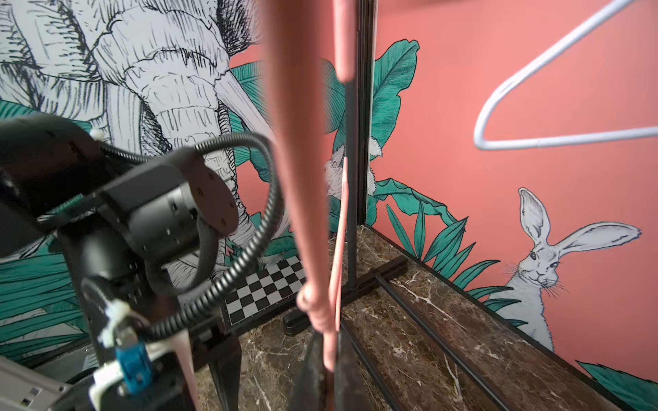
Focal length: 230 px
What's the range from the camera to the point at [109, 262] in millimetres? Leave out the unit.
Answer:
164
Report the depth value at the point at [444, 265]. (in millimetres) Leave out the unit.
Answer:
678
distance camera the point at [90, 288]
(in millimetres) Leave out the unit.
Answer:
151
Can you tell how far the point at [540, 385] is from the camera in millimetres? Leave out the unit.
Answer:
436
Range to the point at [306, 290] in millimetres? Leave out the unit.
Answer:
67
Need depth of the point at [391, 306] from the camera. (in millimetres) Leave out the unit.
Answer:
594
